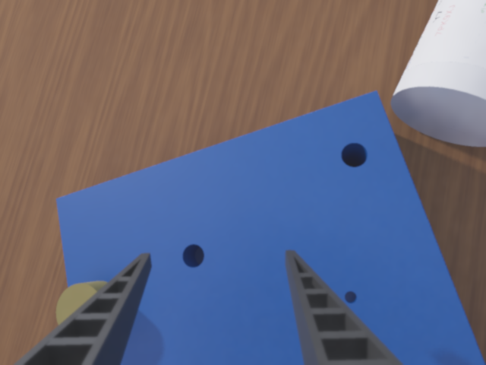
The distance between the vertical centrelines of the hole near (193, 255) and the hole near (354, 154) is 11 cm.
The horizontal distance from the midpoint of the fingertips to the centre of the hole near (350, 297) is 6 cm.
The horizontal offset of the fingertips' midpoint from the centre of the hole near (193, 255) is 3 cm.
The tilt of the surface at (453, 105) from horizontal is 90 degrees.
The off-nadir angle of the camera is 17 degrees.
